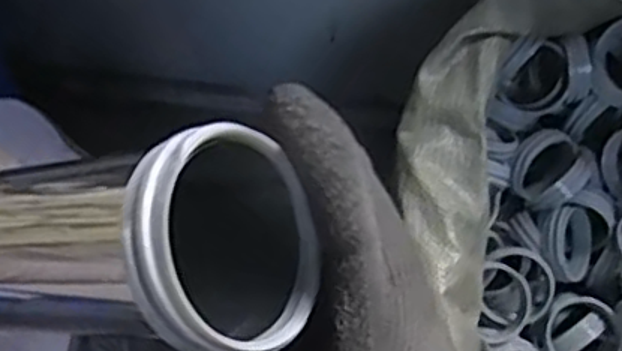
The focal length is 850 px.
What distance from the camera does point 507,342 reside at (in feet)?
2.113

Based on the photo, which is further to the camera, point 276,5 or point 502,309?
point 276,5

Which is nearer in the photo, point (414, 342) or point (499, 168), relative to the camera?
point (414, 342)

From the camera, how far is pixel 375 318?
21.4cm

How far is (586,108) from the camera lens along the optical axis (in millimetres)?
678

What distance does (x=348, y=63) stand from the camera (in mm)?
810

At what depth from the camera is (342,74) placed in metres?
0.818

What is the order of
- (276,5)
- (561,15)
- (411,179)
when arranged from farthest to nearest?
(276,5) > (561,15) > (411,179)

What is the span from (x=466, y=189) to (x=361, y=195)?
0.354 metres

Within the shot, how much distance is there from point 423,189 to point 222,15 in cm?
33.7

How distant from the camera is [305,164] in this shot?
22.8cm

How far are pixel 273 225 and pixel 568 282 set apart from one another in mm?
475

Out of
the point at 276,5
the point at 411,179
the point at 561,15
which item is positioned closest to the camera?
the point at 411,179

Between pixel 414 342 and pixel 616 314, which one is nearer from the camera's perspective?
pixel 414 342

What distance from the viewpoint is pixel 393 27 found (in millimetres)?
766

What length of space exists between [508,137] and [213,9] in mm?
305

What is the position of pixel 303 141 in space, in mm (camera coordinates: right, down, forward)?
(-2, -9, 230)

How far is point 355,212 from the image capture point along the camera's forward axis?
0.730 feet

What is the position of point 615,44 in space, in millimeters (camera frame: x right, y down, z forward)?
(244, -105, 679)

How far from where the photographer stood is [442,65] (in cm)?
59.5

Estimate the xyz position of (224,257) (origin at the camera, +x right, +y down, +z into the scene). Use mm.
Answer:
(-26, 24, 250)

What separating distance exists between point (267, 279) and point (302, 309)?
1.8 centimetres

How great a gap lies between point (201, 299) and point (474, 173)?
354 mm
